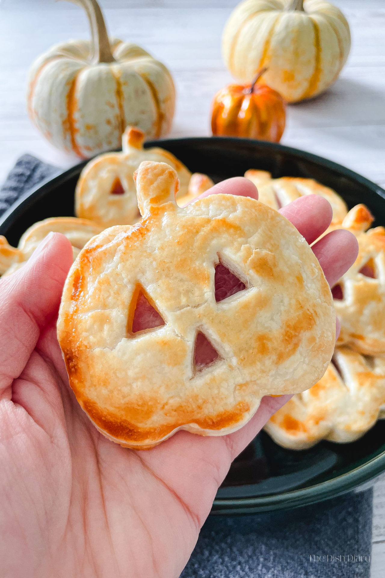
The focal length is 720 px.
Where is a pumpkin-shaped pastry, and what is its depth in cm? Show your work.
Location: (192, 314)
Opposite edges: (69, 374), (314, 256)
Span in the image = √((314 − 69)² + (374 − 256)²) = 272 px
Actual span ≈ 8.6 cm
Distance from the camera = focal length × actual span / span in the image = 720 × 8.6 / 272 = 22.8 cm
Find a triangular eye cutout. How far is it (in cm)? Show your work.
Location: (142, 313)
Opposite edges: (138, 285), (145, 329)
Span in the image = √((145 − 138)² + (329 − 285)²) = 45 px
Actual span ≈ 1.5 cm
Distance from the camera = focal length × actual span / span in the image = 720 × 1.5 / 45 = 24.0 cm
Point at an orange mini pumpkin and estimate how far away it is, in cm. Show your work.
Location: (249, 112)
Opposite edges: (212, 108), (285, 115)
Span in the image = √((285 − 212)² + (115 − 108)²) = 73 px
Actual span ≈ 4.0 cm
Distance from the camera = focal length × actual span / span in the image = 720 × 4.0 / 73 = 39.5 cm
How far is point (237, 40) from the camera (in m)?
0.443
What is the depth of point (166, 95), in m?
0.395
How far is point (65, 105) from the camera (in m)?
0.380
